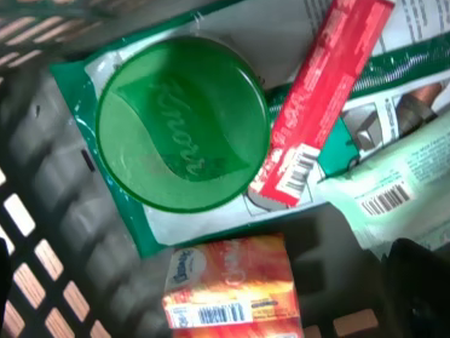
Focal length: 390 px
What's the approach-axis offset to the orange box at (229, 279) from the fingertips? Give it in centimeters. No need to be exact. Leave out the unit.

9

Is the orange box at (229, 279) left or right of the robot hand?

right

